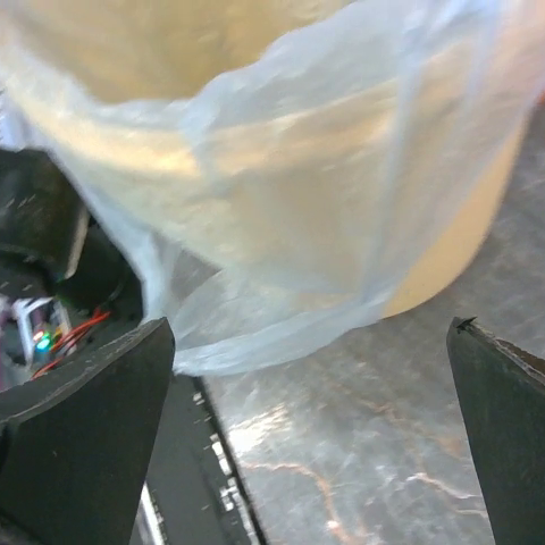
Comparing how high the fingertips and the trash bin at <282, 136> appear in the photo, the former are lower.
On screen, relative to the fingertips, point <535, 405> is lower.
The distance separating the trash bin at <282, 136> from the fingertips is 5.7 cm.
